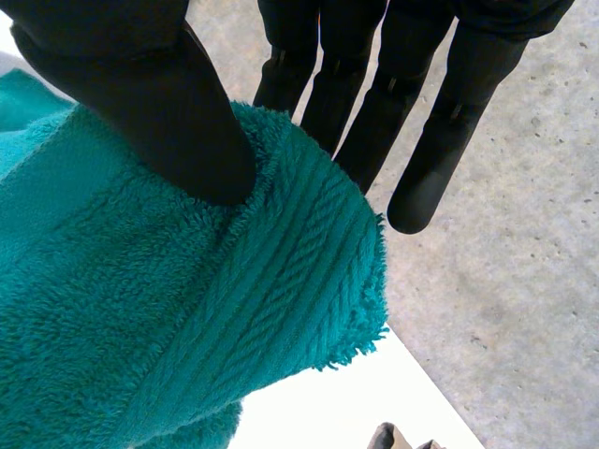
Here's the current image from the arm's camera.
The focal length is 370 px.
Prompt: What's farther from the viewpoint: the spot at pixel (575, 126) or the spot at pixel (229, 29)?
(A) the spot at pixel (575, 126)
(B) the spot at pixel (229, 29)
Response: (B) the spot at pixel (229, 29)

Prompt: Guess how far the spot at pixel (536, 48) is from the lens.
(A) 40.1 cm
(B) 56.5 cm
(C) 79.7 cm
Response: (B) 56.5 cm

Prompt: Say the depth of the spot at pixel (410, 415).
(A) 50.9 cm
(B) 31.6 cm
(C) 19.7 cm
(D) 81.8 cm
Response: (A) 50.9 cm

Prompt: Please tell me the depth of the spot at pixel (514, 364) as seen from the camera.
(A) 58.4 cm
(B) 40.0 cm
Response: (A) 58.4 cm

Prompt: Need depth of the spot at pixel (462, 340) from the camera.
(A) 62.0 cm
(B) 92.4 cm
Response: (A) 62.0 cm

